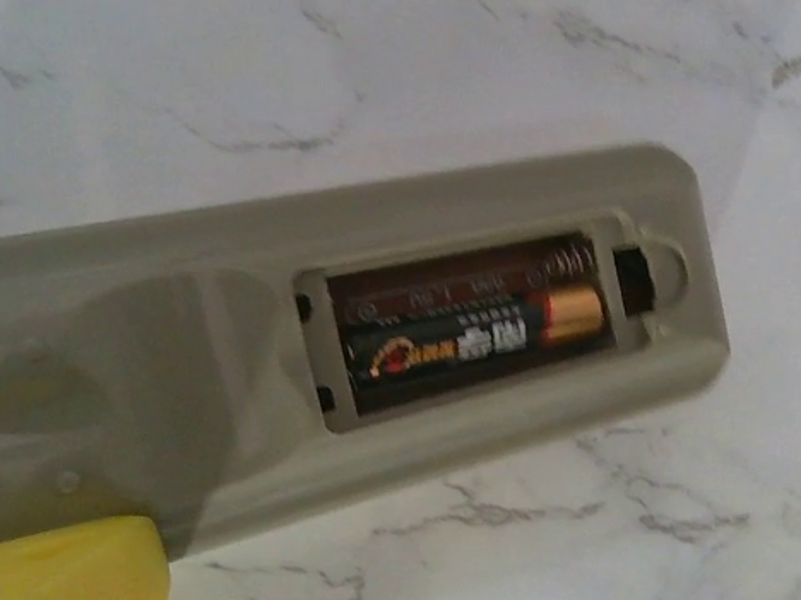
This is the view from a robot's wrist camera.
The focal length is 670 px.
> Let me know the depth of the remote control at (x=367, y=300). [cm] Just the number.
9.9
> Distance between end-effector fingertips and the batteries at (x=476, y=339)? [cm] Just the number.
3.3
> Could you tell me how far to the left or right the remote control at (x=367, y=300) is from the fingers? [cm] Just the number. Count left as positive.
1.8
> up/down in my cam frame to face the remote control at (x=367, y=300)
up
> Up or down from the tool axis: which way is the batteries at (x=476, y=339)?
up
